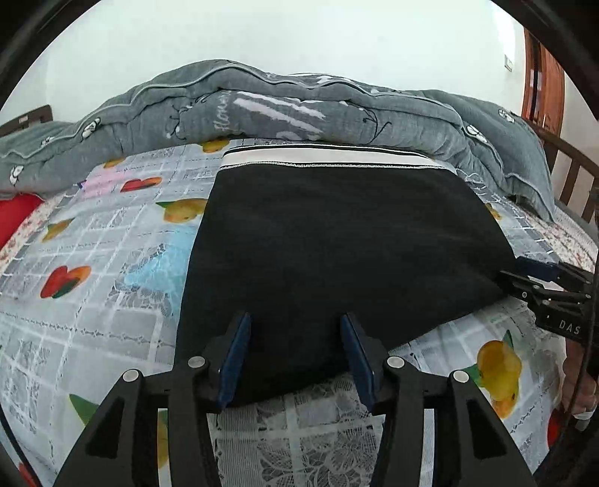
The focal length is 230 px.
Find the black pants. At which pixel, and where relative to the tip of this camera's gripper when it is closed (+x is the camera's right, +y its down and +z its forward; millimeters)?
(337, 255), offset (28, -38, 21)

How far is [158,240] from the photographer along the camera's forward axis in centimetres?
19.4

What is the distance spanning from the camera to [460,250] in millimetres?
160

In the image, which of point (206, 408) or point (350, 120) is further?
point (350, 120)

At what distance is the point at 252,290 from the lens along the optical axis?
5.13 inches

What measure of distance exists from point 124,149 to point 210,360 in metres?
0.567

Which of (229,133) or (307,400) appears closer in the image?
(307,400)

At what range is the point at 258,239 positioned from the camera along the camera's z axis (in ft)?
0.521

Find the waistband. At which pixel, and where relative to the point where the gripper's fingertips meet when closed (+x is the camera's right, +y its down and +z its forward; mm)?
[330, 156], offset (43, -163, 134)

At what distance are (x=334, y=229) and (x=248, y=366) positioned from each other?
0.372ft

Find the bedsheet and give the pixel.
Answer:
(94, 270)

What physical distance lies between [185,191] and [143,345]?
9.20 inches

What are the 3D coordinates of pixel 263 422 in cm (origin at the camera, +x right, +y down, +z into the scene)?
(-1.5, 7.8, 9.1)

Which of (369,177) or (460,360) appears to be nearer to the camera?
(460,360)

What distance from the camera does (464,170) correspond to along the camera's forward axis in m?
0.446

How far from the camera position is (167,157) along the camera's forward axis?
370 millimetres

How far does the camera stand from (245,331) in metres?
0.102

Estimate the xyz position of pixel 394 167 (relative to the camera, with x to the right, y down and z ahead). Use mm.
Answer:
(124, -117, 254)

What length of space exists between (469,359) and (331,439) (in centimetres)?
10.5

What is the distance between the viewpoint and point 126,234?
201 millimetres
